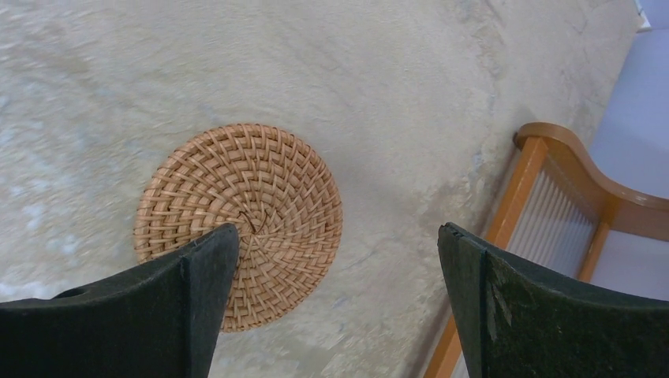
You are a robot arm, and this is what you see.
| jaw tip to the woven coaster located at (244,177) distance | 0.047m |
